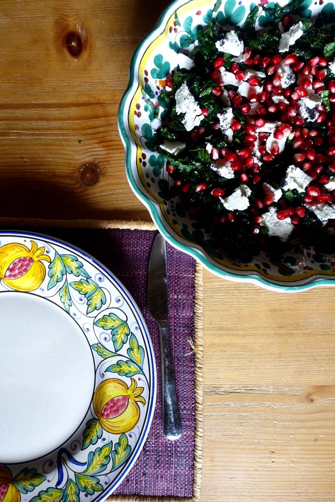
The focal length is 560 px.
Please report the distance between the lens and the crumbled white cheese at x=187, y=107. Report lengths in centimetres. The camera is 53.1 centimeters from the crumbled white cheese at x=187, y=107.
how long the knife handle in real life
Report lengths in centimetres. I'd say 12.0 centimeters.
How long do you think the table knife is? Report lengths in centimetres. Best guess, 21.1 centimeters.
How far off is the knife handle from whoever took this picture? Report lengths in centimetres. Close to 58.9 centimeters.
